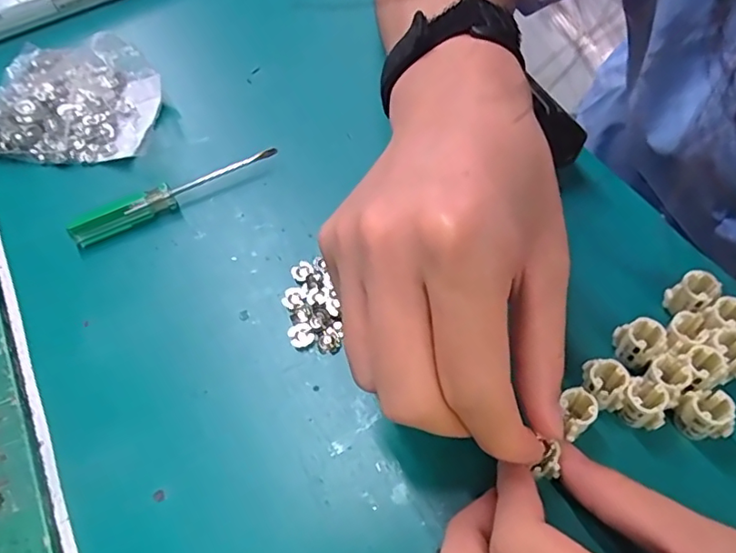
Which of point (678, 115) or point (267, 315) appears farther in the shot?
point (678, 115)

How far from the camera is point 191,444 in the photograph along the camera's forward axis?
24.1cm

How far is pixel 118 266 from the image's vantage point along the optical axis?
29.7 cm

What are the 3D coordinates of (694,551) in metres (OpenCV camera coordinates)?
(0.100, 0.084, 0.170)

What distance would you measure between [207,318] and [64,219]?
110 millimetres

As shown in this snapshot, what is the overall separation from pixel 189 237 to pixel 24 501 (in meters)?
0.14

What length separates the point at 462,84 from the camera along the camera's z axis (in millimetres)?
217

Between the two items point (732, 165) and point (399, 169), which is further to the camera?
point (732, 165)

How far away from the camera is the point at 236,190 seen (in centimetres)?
31.8

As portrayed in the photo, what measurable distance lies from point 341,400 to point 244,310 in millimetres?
68

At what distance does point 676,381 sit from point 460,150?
0.429 feet

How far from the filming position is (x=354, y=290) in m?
0.18

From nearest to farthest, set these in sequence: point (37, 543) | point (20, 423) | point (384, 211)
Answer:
point (384, 211) → point (37, 543) → point (20, 423)

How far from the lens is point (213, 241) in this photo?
299 mm

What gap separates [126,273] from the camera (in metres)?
0.29

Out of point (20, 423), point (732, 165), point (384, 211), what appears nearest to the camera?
point (384, 211)

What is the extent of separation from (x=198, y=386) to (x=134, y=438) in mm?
34

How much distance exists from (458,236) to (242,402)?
139 millimetres

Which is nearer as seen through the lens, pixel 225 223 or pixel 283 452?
pixel 283 452

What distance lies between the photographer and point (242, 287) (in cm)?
28.2

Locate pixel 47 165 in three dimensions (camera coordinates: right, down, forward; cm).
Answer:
(-19.3, -6.7, 33.3)

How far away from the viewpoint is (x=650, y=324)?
230 millimetres

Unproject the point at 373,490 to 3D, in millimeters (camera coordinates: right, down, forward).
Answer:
(2, 88, 228)
